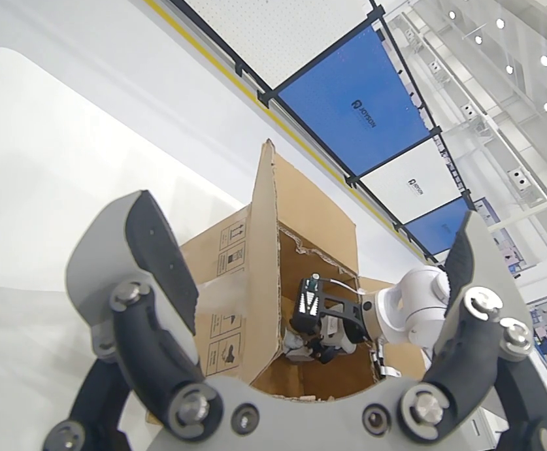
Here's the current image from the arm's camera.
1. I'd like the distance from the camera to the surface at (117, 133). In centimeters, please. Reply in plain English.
From where the picture was taken, the surface at (117, 133) is about 52.2 centimeters away.
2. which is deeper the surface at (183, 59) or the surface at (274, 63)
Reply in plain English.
Depth comparison of the surface at (183, 59) and the surface at (274, 63): the farther is the surface at (274, 63).
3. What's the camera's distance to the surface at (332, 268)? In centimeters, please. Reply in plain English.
As far as I can tell, the surface at (332, 268) is 57.9 centimeters from the camera.
